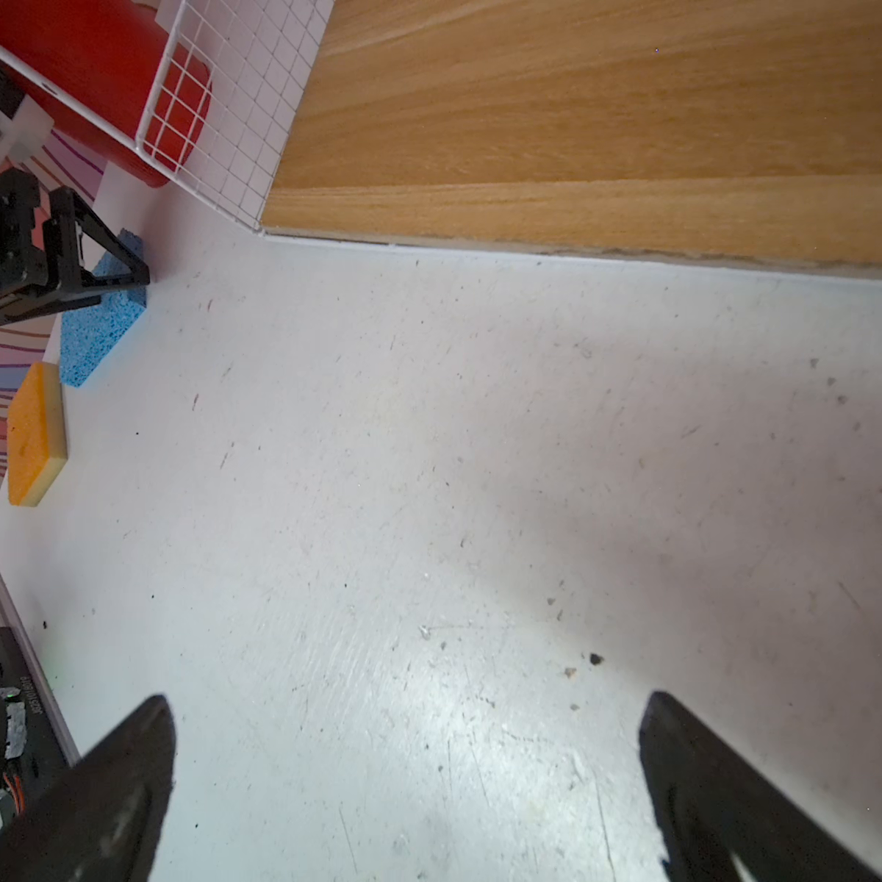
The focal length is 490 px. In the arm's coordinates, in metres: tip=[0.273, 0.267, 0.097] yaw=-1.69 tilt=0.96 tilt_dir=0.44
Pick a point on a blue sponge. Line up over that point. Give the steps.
Blue sponge: pixel (92, 328)
Spot straight below the gripper: (552, 671)
Error right in the image ≈ -0.369 m
Error up in the image ≈ 0.231 m
Image right, in the arm's axes = (cos(yaw), sin(yaw)) = (cos(-1.69), sin(-1.69)) = (-0.119, -0.993)
Image up, in the arm's axes = (-sin(yaw), cos(yaw)) = (0.993, -0.119)
Move = error right · image right + error up · image up = -0.369 · (-0.119, -0.993) + 0.231 · (0.993, -0.119) = (0.273, 0.339) m
Goal = tip + move = (0.273, 0.267) + (0.273, 0.339) = (0.546, 0.606) m
Length of the move = √(0.273² + 0.339²) = 0.435 m
Lined up already (within 0.02 m)? 0.435 ≥ 0.02, so no
